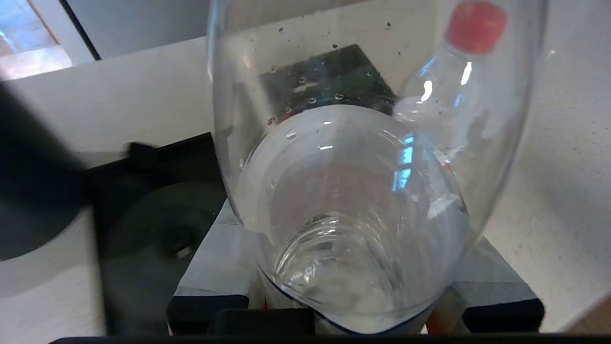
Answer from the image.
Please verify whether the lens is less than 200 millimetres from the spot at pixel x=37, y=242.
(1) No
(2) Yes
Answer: (1)
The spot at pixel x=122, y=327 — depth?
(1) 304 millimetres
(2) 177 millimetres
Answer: (1)
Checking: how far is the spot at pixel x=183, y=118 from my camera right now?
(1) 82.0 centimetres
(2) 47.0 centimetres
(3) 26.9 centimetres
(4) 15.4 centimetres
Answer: (2)
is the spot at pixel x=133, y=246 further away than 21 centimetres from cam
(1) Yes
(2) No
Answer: (1)
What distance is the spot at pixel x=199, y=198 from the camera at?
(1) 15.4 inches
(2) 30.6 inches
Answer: (1)
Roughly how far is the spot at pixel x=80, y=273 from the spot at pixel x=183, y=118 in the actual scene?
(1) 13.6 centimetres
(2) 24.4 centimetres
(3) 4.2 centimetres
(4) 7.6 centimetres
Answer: (2)
